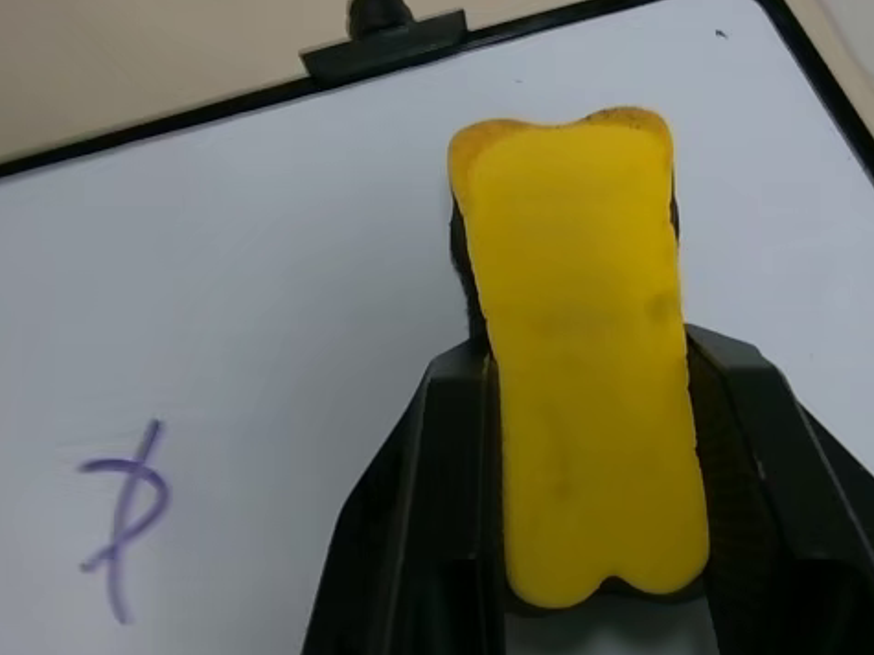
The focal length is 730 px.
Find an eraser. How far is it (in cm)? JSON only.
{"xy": [584, 367], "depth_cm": 8.8}
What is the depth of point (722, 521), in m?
0.077
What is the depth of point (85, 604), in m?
0.104
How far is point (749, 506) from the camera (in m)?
0.069
